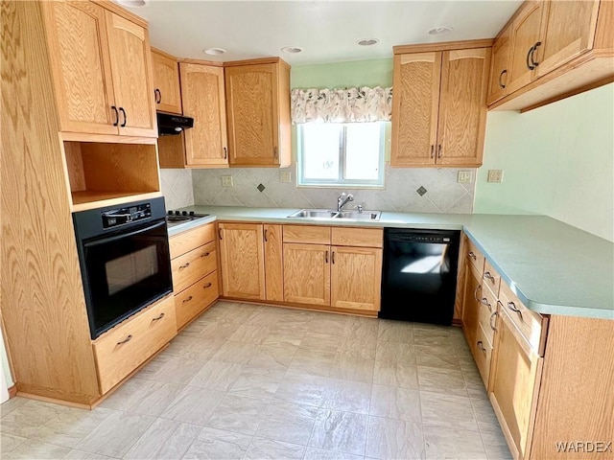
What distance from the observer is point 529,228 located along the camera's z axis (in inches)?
93.1

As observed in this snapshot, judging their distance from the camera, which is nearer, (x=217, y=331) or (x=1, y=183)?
(x=1, y=183)

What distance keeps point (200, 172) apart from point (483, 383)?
3.14 meters

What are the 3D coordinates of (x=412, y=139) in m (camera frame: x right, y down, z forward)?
(0.87, -0.75, 2.77)

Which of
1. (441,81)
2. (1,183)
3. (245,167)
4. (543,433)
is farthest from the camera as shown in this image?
(245,167)

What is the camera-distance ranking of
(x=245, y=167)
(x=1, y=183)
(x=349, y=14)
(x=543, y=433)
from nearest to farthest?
(x=543, y=433), (x=1, y=183), (x=349, y=14), (x=245, y=167)

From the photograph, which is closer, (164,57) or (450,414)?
(450,414)

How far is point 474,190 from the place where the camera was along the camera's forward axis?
296cm

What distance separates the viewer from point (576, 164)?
2.35 meters

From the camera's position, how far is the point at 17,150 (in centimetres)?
169

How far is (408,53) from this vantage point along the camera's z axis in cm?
263

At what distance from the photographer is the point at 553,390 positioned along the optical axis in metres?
1.29

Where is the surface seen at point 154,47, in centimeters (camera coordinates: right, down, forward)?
(-118, -142, 260)

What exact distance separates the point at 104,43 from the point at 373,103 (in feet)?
6.71

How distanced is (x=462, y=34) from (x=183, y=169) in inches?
105

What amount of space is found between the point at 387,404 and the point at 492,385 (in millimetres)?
579

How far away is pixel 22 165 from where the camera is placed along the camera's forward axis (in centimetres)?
170

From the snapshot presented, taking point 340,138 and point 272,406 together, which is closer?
point 272,406

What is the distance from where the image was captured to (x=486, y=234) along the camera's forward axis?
225 cm

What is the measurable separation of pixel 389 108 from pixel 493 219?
129 cm

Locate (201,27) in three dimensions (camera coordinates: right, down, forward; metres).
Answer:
(-0.70, -1.34, 2.22)

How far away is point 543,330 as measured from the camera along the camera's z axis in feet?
4.07

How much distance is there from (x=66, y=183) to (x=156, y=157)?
72 centimetres
